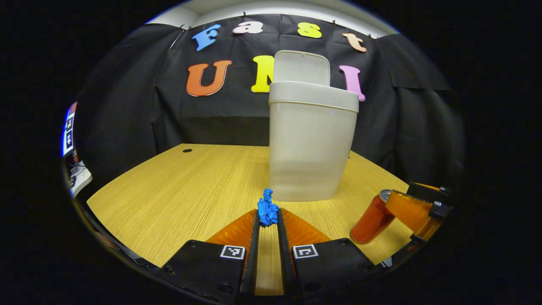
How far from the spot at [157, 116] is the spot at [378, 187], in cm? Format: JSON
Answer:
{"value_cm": 122.7}
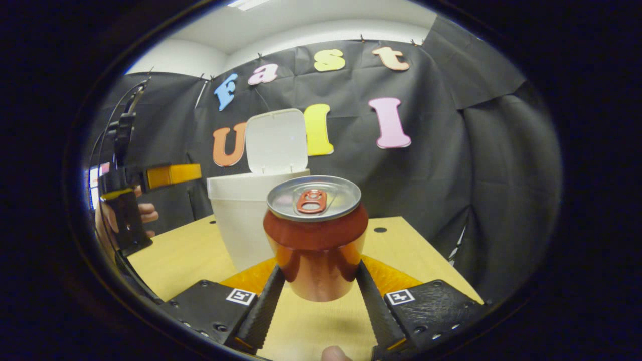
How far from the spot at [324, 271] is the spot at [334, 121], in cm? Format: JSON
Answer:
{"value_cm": 77.5}
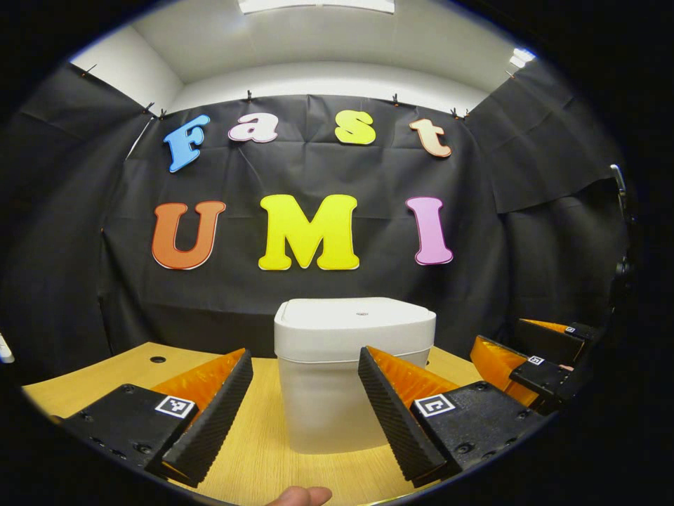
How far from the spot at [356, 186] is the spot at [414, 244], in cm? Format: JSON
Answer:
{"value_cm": 34.1}
